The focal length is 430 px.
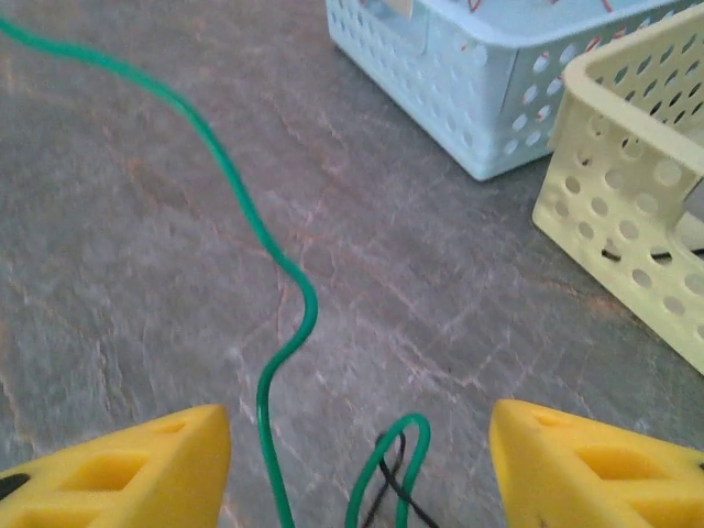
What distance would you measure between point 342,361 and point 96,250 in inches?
5.64

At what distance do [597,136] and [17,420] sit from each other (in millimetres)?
249

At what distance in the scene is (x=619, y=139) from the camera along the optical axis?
5.85 inches

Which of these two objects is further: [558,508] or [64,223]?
[64,223]

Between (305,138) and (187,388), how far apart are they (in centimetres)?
16.4

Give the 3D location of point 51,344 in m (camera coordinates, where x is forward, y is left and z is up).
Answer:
(0.189, 0.135, -0.037)

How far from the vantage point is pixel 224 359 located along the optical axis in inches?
7.15

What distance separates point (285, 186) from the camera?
0.798 ft

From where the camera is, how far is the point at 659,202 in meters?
0.145

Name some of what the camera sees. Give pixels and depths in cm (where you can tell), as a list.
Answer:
- thin black cable [388,483]
- grey table [133,276]: 20.9 cm

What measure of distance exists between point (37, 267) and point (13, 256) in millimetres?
17

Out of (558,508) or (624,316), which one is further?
(624,316)

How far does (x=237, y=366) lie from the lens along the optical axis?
0.179 meters

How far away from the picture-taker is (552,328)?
0.606 ft

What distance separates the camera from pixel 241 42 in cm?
34.6

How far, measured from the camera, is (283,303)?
0.197 metres

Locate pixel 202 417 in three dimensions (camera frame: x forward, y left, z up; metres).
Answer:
(0.084, 0.030, -0.031)

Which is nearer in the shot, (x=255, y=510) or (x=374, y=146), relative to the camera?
(x=255, y=510)
